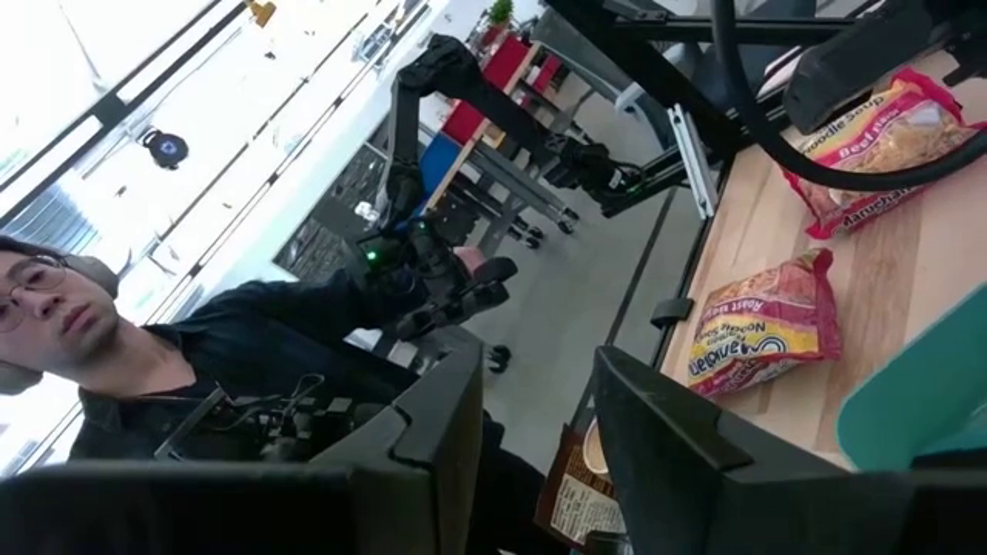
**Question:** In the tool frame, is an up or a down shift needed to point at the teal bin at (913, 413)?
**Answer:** down

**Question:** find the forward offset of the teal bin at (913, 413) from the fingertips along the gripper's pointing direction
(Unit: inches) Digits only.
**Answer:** 5.4

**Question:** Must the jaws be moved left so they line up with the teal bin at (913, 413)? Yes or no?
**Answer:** no

